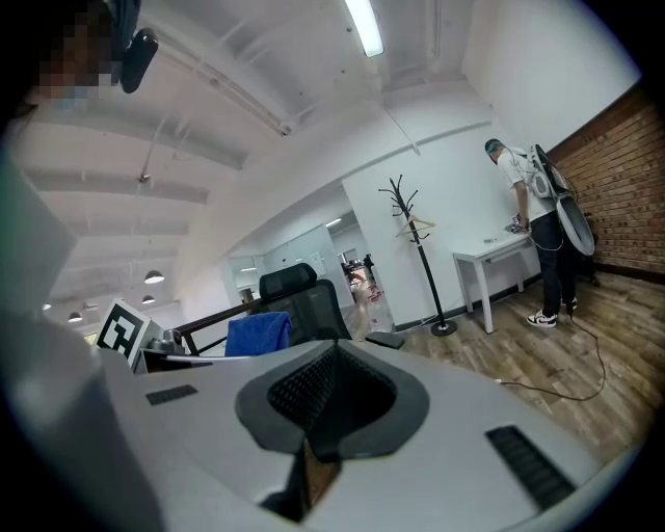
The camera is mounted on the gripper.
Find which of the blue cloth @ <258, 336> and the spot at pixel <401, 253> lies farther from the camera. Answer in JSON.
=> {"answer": "spot at pixel <401, 253>"}
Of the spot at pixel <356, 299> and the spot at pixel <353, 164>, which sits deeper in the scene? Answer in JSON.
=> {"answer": "spot at pixel <356, 299>"}
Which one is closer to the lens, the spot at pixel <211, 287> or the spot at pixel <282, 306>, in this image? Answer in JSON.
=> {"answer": "spot at pixel <282, 306>"}
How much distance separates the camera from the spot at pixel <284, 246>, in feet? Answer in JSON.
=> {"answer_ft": 15.6}
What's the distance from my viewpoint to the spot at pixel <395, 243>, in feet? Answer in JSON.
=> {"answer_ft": 5.9}
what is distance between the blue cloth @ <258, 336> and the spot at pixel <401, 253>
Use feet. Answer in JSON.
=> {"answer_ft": 6.0}
